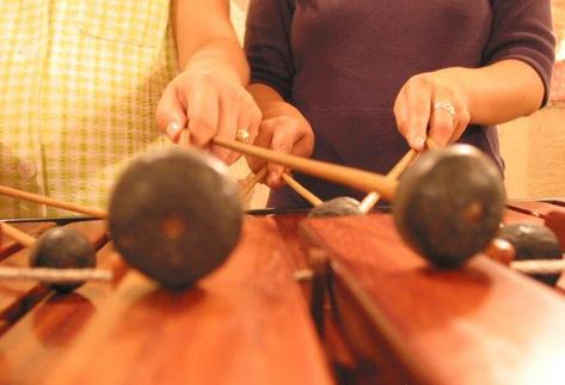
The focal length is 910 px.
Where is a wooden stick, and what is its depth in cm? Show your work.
Pixel: (319, 169)
Endpoints: (212, 140), (395, 188)
Span in pixels = sqrt((395 - 212)^2 + (188 - 140)^2) = 189 px
True span ≈ 13.0 cm
Distance from the camera = focal length * true span / span in pixels = 910 * 13.0 / 189 = 62.6 cm
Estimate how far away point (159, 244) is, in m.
0.55
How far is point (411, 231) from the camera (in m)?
0.57
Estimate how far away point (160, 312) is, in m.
0.54
